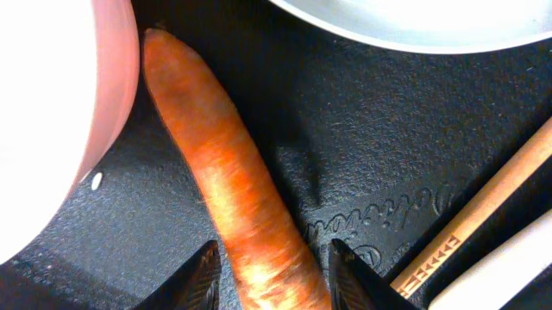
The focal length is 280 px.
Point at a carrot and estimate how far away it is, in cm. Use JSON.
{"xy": [280, 283], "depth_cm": 9.2}
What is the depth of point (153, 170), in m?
0.106
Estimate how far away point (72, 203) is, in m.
0.109
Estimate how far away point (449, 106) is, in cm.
10.1
